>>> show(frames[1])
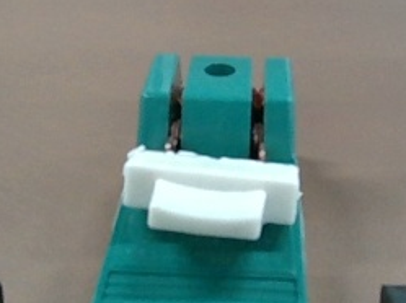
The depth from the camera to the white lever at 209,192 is 13.6 centimetres.
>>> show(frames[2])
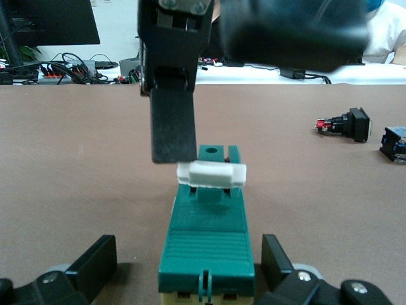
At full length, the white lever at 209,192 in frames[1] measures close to 3.8 centimetres.
